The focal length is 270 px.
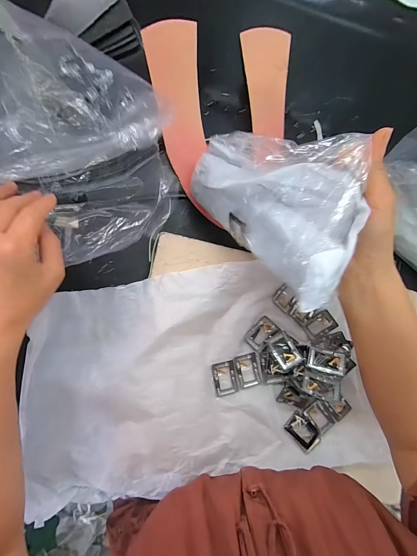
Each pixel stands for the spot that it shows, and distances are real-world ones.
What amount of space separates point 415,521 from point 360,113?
519mm

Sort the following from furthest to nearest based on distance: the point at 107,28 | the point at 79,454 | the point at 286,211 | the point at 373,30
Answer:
the point at 373,30
the point at 107,28
the point at 79,454
the point at 286,211

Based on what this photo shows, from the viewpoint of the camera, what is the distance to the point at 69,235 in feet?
0.97

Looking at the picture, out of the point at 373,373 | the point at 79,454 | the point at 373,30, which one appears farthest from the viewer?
the point at 373,30

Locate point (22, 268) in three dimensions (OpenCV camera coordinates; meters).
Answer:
(-0.156, -0.008, 0.223)

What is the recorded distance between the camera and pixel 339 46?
0.40m

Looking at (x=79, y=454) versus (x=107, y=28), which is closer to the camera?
(x=79, y=454)

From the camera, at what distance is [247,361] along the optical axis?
347 millimetres

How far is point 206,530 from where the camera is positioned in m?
0.22

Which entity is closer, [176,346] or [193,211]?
[176,346]

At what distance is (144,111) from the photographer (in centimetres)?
27.7

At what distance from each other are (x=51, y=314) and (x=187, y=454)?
232 millimetres

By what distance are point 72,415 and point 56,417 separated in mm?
18

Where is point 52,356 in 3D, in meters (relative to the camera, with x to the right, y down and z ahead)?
(-0.186, 0.095, 0.316)

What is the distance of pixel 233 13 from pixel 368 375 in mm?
479

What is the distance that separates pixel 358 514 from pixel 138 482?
0.23m

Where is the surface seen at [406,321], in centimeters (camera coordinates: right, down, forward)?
(19.3, 4.3, 26.4)

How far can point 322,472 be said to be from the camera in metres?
0.28

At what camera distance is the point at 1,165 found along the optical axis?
27.6 centimetres

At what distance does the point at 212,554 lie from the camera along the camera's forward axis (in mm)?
205

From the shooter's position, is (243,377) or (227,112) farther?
(227,112)

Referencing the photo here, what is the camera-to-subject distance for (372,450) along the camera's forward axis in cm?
34.8

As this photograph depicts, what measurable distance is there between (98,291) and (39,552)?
47.28 inches
